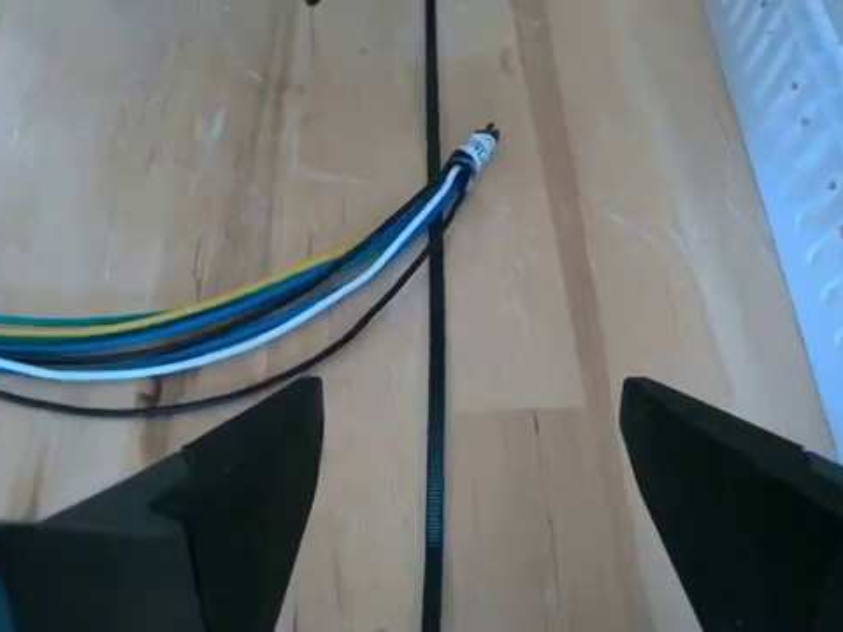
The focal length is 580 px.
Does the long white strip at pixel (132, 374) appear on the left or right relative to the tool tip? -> left
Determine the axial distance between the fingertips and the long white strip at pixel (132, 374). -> around 55 mm
